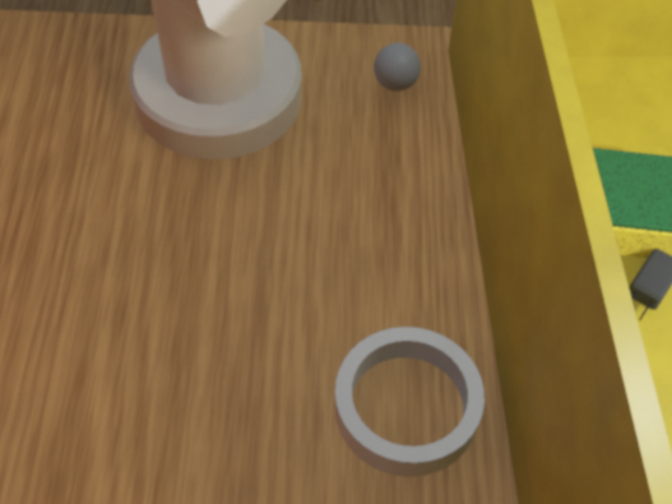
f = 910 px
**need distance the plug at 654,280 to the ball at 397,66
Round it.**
Roughly 11 inches.

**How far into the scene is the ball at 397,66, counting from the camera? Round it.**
That's 29 inches.

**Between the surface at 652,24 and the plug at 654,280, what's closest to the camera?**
It's the plug at 654,280.

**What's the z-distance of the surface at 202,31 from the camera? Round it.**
I'd estimate 26 inches.

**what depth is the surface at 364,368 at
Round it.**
24 inches or so.

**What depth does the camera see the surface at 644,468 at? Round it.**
About 14 inches.

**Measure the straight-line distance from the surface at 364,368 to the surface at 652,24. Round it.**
That's roughly 16 inches.

